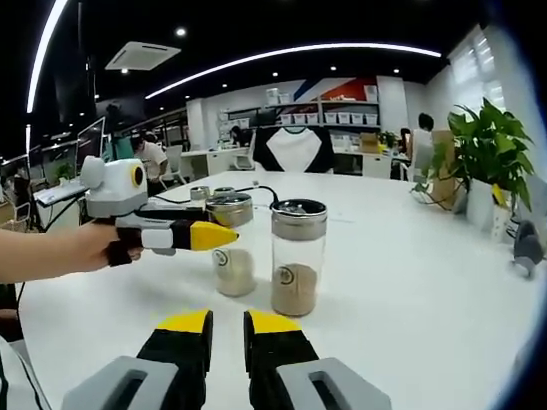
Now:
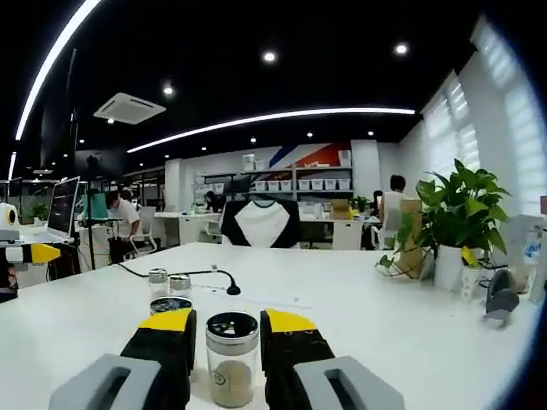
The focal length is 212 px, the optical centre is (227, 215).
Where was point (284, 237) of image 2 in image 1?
[317, 162]
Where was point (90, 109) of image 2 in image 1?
[102, 62]
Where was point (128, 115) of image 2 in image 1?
[142, 62]
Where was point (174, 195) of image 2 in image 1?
[198, 134]
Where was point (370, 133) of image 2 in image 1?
[396, 71]
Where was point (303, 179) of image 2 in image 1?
[329, 112]
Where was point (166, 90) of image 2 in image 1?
[178, 32]
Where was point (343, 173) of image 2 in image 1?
[370, 108]
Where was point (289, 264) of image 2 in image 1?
[324, 187]
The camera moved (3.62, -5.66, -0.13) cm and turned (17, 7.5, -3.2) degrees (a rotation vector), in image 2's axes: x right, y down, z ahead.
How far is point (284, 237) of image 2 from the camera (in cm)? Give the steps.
Match in image 1: (317, 162)
Lens distortion: too large to triangulate
Depth by eye ≈ 116.0 cm
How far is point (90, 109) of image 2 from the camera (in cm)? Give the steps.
Match in image 1: (102, 62)
Lens distortion: too large to triangulate
Depth by eye ≈ 272.2 cm
